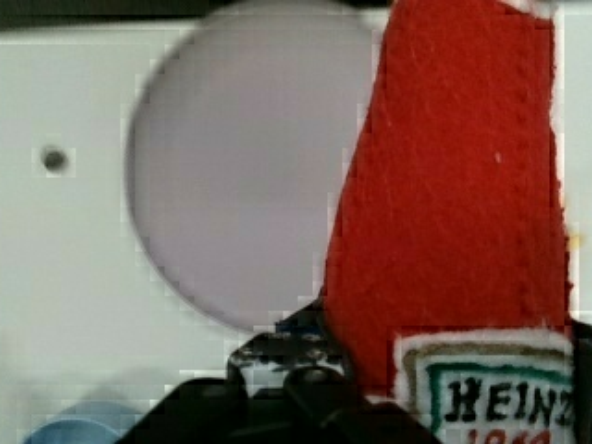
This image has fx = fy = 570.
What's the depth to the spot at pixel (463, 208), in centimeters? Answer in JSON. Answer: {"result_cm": 13.2}
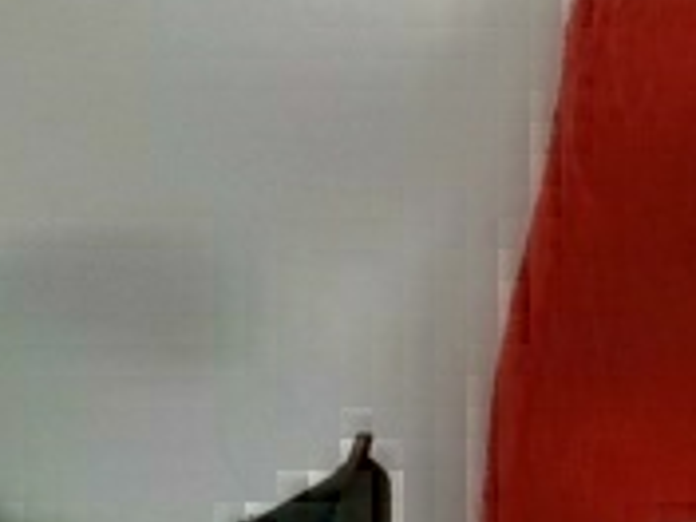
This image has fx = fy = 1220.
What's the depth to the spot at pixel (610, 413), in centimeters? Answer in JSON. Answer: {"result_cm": 17.7}
